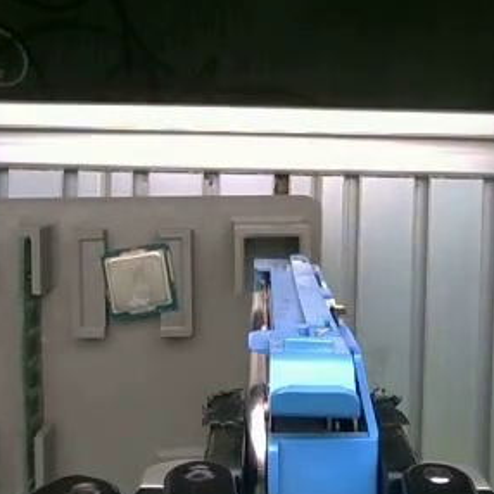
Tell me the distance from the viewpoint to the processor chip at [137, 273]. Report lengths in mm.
364mm
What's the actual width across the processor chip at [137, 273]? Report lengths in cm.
3.4cm
